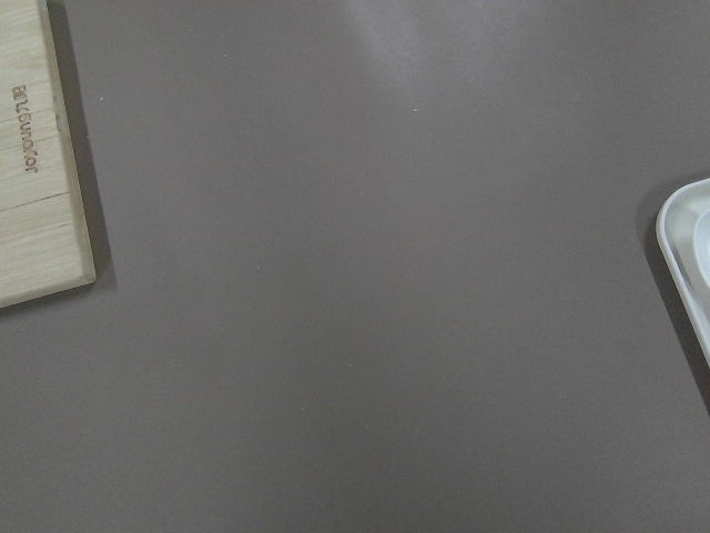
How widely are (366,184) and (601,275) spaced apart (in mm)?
178

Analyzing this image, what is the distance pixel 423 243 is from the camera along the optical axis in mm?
367

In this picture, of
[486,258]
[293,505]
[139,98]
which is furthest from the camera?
[139,98]

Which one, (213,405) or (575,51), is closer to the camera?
(213,405)

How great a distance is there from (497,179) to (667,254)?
0.412ft

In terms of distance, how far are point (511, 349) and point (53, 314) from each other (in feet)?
1.053

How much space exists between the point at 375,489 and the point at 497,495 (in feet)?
0.261

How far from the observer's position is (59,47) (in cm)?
40.1

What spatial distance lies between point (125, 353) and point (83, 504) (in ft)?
0.332

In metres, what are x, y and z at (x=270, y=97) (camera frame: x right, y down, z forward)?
(-0.064, -0.130, 0.390)

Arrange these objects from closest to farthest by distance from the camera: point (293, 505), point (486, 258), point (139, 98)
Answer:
point (293, 505) → point (486, 258) → point (139, 98)

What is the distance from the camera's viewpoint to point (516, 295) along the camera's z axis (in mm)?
359

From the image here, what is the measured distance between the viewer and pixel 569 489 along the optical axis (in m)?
0.336

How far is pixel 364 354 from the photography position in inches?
13.96

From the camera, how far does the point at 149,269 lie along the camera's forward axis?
14.50 inches

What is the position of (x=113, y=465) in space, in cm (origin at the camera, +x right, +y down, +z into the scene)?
(-16.2, 13.1, 34.5)

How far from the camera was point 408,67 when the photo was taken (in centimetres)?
39.2

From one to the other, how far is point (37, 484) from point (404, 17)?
1.397ft

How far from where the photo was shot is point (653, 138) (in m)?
0.378

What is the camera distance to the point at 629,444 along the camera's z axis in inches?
13.40

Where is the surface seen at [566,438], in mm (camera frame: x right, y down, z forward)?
(140, 112, 342)

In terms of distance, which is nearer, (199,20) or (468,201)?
(468,201)

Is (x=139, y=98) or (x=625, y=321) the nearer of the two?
(x=625, y=321)
